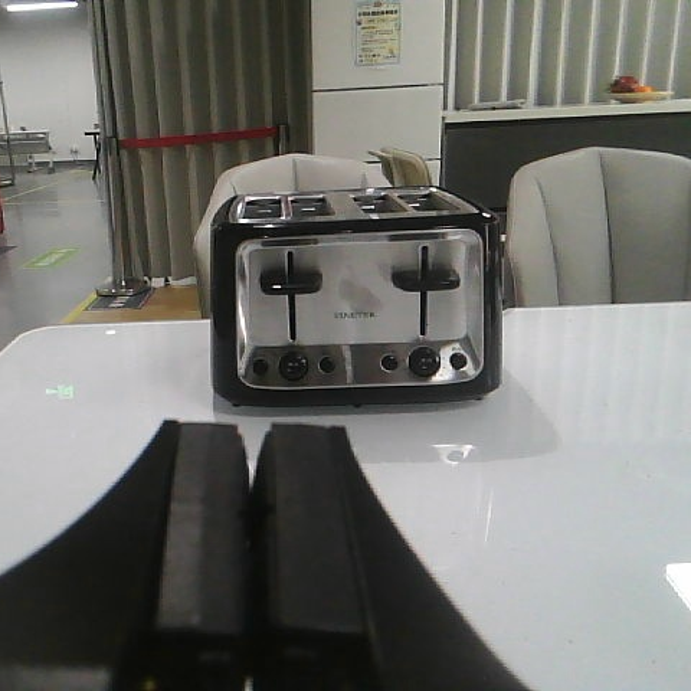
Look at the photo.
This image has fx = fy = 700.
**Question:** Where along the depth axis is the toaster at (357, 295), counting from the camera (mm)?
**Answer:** 618 millimetres

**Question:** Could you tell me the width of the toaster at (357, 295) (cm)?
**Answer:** 25.3 centimetres

